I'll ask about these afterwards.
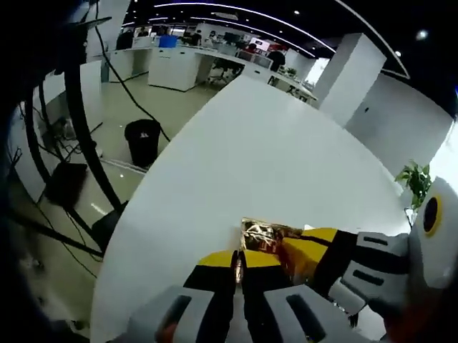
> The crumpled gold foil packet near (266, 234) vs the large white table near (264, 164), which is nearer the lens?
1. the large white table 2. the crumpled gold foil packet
2
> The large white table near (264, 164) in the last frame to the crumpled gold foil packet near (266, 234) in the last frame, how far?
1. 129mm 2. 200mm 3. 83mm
1
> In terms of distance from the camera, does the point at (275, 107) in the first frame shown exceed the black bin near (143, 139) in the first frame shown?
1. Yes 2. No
2
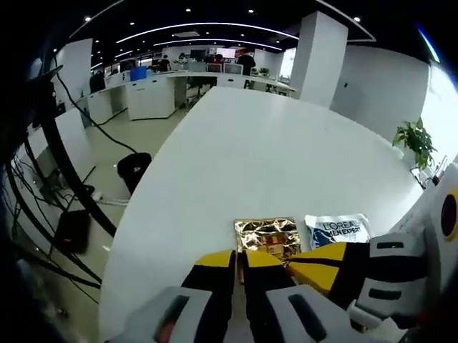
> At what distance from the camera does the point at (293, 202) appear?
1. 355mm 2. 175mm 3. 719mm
2
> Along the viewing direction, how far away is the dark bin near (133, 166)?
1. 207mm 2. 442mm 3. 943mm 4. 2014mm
3
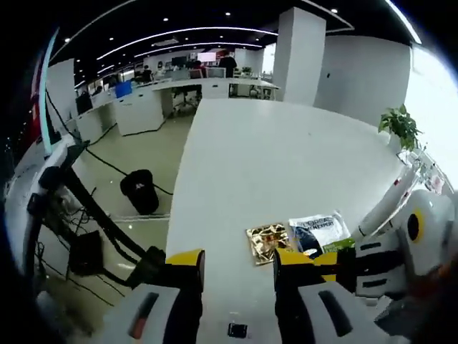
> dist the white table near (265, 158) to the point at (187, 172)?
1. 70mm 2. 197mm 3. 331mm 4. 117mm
2
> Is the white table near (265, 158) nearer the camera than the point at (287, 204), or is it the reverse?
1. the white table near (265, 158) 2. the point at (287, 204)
2
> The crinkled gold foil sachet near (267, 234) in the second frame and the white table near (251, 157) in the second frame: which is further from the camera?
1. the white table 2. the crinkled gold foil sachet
1
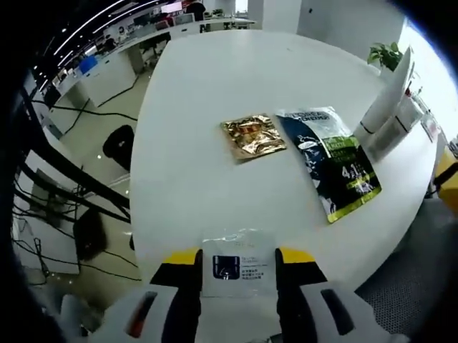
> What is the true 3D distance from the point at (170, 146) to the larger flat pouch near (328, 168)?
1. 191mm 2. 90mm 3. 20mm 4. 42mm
1
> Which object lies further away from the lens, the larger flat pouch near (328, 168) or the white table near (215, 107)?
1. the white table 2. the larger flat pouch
1
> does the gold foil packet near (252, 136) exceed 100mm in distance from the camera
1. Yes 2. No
1
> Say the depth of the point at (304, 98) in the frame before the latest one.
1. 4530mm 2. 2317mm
2
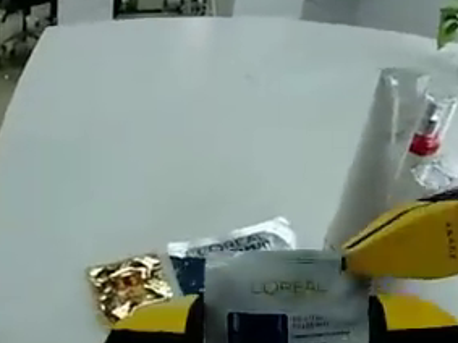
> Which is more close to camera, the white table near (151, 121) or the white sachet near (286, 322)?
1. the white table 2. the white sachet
2
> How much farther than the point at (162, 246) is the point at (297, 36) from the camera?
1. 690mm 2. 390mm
1
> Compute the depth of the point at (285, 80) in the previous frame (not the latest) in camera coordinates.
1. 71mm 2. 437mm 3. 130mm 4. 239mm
4
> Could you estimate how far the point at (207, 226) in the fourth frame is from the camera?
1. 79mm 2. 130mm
2
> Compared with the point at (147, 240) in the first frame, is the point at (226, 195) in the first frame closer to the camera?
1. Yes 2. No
2
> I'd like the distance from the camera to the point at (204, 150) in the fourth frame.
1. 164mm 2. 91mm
1
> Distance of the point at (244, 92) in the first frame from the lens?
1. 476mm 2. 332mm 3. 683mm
1
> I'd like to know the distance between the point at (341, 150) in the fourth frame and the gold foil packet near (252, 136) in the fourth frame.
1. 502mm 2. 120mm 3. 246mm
2
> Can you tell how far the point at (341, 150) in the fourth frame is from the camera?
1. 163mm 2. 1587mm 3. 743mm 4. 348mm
1
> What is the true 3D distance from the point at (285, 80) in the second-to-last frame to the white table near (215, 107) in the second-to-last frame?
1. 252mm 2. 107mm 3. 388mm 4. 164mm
4
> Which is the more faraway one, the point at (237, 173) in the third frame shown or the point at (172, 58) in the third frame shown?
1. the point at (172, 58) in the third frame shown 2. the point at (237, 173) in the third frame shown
1
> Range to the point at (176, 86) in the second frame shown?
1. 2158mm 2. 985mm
1
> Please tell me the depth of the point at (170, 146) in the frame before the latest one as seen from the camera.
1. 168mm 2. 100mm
1
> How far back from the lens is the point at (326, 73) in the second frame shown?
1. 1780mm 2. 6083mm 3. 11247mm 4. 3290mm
1
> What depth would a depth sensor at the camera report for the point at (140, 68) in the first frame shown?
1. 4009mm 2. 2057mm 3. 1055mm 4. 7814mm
2
